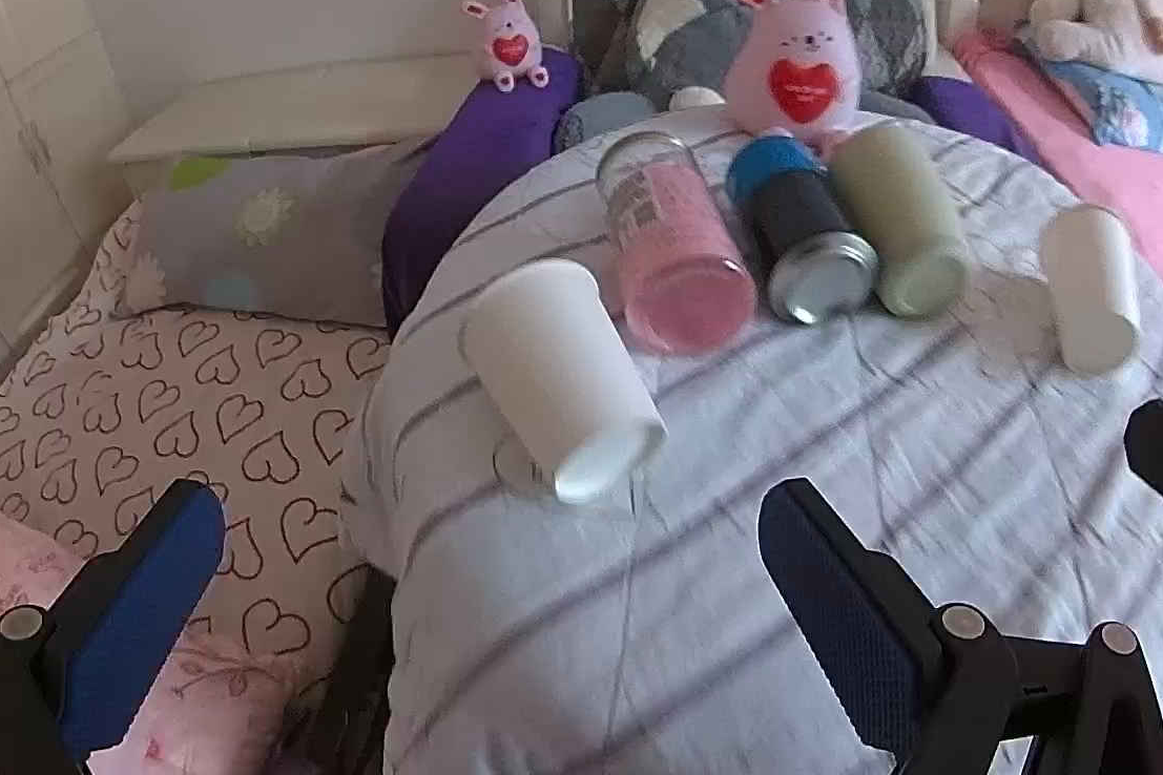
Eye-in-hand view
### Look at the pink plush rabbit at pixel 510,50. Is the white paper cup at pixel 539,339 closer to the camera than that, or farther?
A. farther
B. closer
B. closer

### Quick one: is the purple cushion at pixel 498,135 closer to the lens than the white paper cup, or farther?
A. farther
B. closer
A. farther

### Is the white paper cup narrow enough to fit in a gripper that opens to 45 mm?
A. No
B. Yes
A. No

